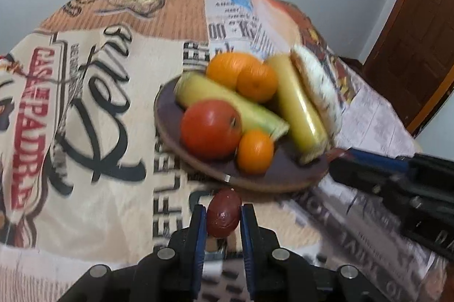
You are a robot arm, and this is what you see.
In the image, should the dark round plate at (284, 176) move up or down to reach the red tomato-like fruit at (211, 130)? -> up
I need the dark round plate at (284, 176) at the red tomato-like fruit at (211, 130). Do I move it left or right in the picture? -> left
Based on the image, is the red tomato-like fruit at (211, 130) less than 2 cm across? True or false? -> False.
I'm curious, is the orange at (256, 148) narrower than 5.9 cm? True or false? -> True.
